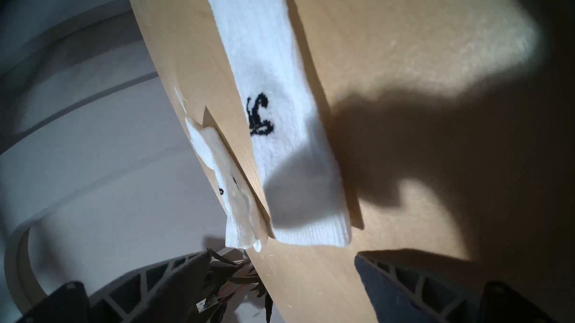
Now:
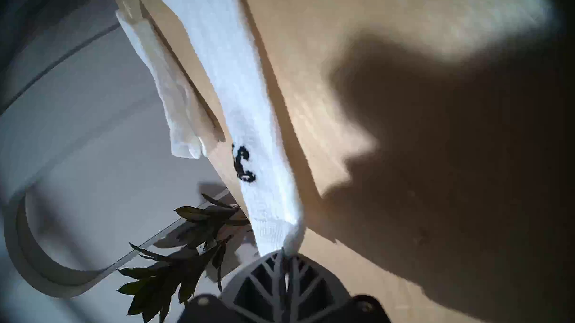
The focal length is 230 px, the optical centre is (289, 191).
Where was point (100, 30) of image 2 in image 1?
[124, 80]
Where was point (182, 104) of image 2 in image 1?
[246, 210]
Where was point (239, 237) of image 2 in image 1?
[240, 296]
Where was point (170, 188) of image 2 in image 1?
[175, 240]
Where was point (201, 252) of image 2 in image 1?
[201, 310]
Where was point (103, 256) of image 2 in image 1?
hidden
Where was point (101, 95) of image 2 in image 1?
[120, 144]
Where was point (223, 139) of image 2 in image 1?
[273, 236]
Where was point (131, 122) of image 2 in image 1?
[145, 172]
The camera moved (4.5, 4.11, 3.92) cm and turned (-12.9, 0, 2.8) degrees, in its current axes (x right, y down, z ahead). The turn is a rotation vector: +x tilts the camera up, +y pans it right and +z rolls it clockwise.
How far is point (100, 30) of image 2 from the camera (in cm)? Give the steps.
Same point in image 1: (124, 80)
Lens distortion: too large to triangulate
Estimated depth ≈ 124.5 cm
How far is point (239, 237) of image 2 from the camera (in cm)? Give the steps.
Same point in image 1: (240, 296)
Lens distortion: small
Corrected for the turn = (240, 296) rotated by (12.9, 0, -2.8) degrees = (247, 240)
Shift in x = 247 − 239 = 8 px, too small to triangulate
Estimated depth ≈ 164.3 cm
